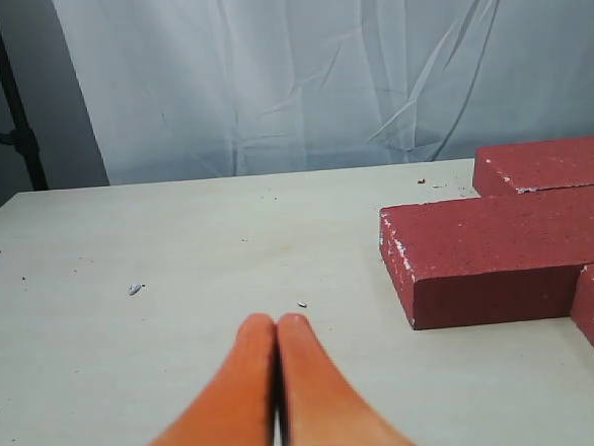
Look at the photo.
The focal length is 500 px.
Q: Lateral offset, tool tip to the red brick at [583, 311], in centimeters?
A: It comes to 23.0 centimeters to the right.
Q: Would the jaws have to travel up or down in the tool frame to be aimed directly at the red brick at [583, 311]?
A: Move the gripper down.
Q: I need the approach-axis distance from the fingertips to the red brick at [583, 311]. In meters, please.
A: Around 0.225 meters to go.
